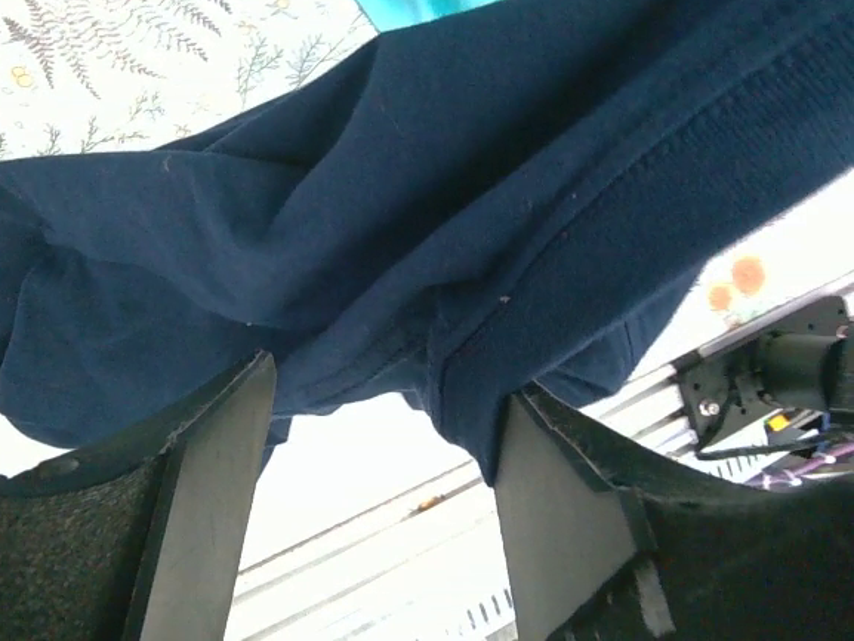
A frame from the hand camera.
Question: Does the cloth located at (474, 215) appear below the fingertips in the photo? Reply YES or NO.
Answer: NO.

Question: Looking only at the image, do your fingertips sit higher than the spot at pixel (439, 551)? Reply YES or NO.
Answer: YES.

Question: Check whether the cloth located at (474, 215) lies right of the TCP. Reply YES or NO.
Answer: YES.

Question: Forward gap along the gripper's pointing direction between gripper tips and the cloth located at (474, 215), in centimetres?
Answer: Close to 1.7 centimetres.

